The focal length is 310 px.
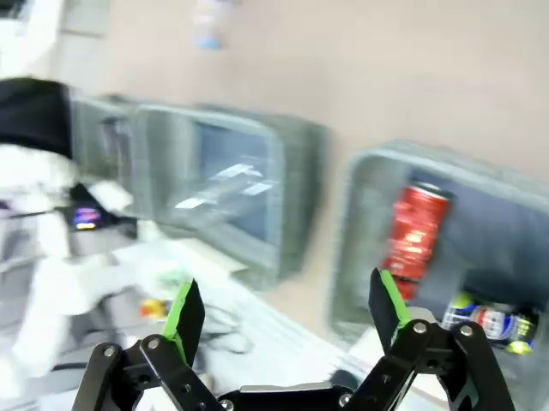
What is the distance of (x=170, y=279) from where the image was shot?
87.4cm

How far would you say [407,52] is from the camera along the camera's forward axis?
1.009 feet

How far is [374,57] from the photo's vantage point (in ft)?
1.09

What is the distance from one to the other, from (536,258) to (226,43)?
21.05 inches

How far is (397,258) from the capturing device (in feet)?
1.08

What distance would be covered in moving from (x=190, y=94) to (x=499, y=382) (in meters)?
0.59

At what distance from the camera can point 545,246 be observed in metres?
0.24

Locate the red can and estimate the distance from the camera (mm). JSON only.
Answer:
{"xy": [415, 240], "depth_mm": 317}

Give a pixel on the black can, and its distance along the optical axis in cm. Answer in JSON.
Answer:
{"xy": [491, 322], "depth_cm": 25.0}

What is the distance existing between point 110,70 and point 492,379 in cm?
95.7

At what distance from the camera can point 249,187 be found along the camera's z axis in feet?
1.59

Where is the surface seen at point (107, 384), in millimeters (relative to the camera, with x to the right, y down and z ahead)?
(-52, 54, 78)

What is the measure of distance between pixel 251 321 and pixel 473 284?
55.3 cm

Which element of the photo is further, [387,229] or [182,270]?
[182,270]

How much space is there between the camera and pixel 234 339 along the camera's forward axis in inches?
31.17

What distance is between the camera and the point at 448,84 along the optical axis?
28.9 cm

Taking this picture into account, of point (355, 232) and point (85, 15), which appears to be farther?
point (85, 15)

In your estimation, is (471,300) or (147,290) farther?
(147,290)

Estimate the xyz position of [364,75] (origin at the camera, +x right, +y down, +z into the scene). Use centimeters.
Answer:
(10.9, -16.7, 34.7)
